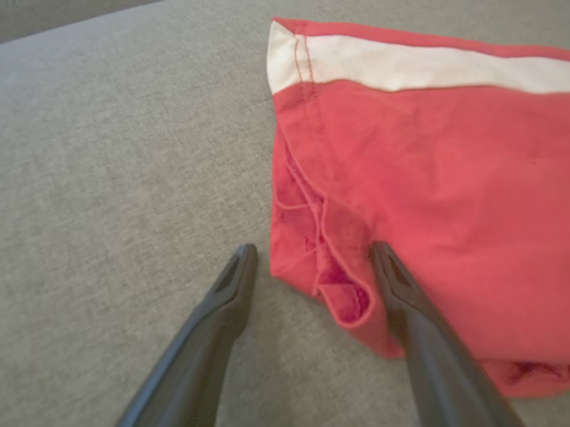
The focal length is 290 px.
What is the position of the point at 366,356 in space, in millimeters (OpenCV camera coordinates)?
(26, 46, 89)

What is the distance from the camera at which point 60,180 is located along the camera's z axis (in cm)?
11.9

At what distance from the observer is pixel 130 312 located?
0.312 feet

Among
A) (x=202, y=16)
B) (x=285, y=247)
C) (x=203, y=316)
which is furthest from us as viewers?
(x=202, y=16)

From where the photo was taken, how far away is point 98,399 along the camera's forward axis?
84 millimetres

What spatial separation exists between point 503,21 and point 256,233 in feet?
0.751

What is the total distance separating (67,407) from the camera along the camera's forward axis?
0.083m

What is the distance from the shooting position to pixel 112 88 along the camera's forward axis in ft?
0.482

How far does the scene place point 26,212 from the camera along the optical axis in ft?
0.370

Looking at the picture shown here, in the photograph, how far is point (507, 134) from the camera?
0.104 m

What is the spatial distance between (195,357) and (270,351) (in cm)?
3.1

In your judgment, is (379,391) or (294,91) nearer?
(379,391)

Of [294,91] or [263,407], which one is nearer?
[263,407]

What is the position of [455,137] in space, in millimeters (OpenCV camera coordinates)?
(65, -29, 106)

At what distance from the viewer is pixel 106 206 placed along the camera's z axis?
0.113 meters

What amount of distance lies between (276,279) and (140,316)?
0.146ft

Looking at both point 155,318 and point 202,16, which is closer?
point 155,318

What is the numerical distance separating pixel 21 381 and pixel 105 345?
0.025m

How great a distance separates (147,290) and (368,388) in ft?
0.254

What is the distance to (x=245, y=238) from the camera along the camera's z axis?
10.7cm

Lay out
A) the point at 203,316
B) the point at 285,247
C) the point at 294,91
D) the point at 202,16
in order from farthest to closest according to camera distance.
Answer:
the point at 202,16, the point at 294,91, the point at 285,247, the point at 203,316

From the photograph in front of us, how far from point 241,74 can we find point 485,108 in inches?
4.47

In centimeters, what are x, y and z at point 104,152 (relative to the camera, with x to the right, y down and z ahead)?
(-7.4, -2.5, 12.6)
